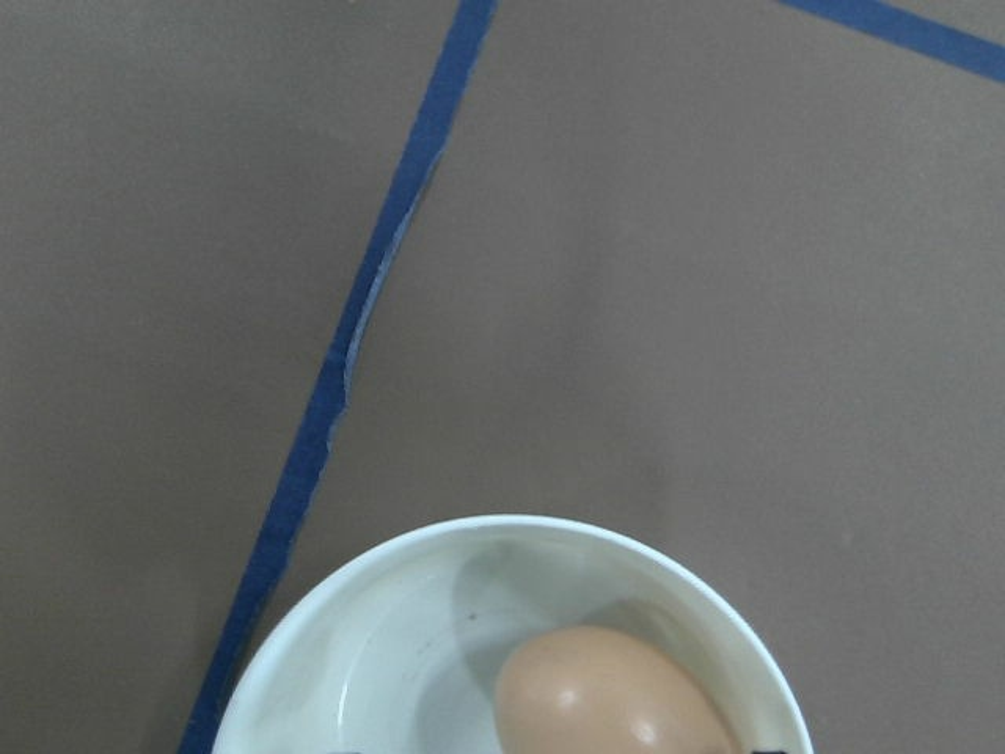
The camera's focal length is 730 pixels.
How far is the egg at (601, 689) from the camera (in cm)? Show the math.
Physical span ≈ 4.9 cm
Edges: (497, 689), (701, 689)
Span in pixels = 701 − 497 = 204 px
Depth = focal length × physical span ÷ span in pixels = 730 × 4.9 ÷ 204 = 17.5 cm
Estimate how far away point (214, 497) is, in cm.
19.3
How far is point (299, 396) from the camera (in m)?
0.194
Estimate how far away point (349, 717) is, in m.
0.183
